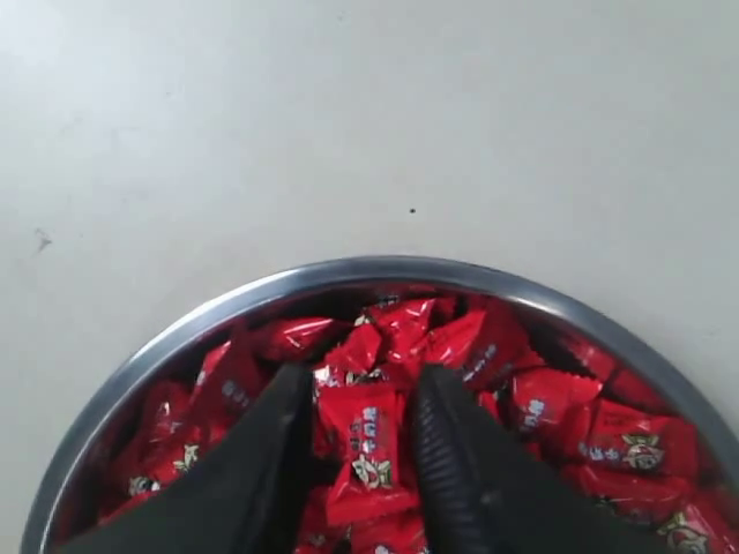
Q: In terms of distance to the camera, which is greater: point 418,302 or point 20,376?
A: point 20,376
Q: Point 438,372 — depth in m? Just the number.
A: 0.11
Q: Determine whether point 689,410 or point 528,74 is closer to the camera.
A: point 689,410
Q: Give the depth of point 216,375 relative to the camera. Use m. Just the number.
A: 0.17
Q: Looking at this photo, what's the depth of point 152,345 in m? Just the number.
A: 0.18
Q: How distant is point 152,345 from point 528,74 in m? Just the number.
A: 0.16
